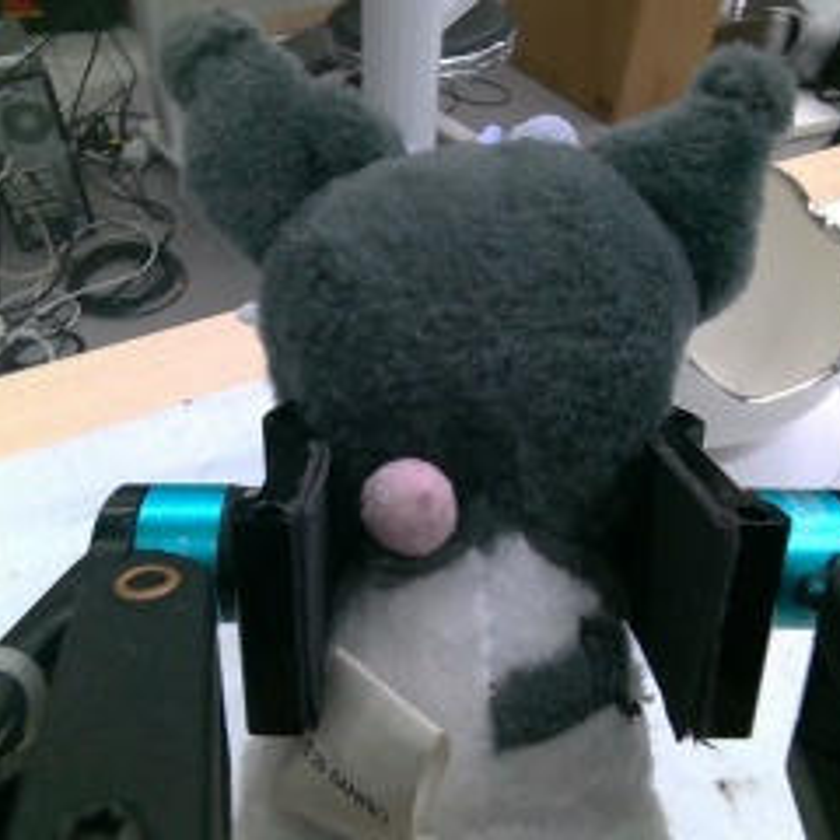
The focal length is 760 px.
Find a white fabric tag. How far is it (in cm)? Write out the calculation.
Location: (372, 750)
Endpoints: (315, 731), (435, 789)
Apparent size = √((435 - 315)² + (789 - 731)²) = 133 px
Physical size ≈ 1.4 cm
Depth = focal length · physical size / apparent size = 760 · 1.4 / 133 = 8.0 cm
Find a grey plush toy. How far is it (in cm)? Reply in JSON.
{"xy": [502, 351], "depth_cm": 8.1}
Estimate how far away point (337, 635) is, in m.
0.09
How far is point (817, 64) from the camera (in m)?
2.01
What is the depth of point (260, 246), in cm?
9.5
